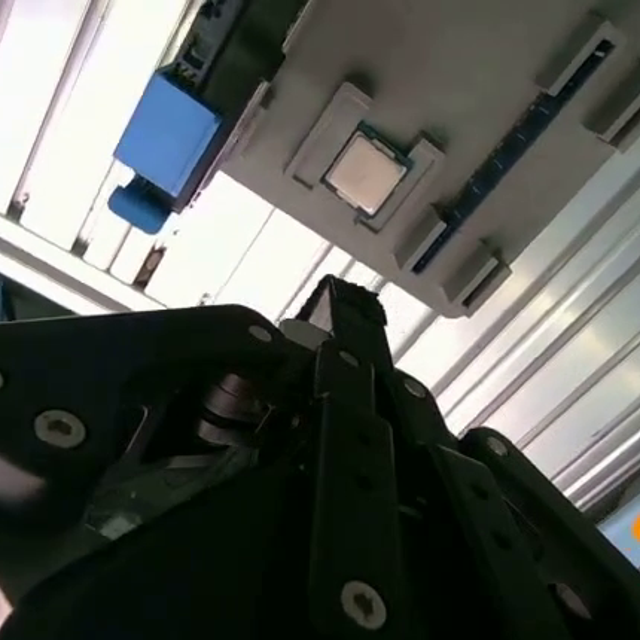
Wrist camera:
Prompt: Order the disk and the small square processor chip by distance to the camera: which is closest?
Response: The disk

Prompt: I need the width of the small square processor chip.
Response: 33mm

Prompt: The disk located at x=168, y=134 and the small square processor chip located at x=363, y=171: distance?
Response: 163mm

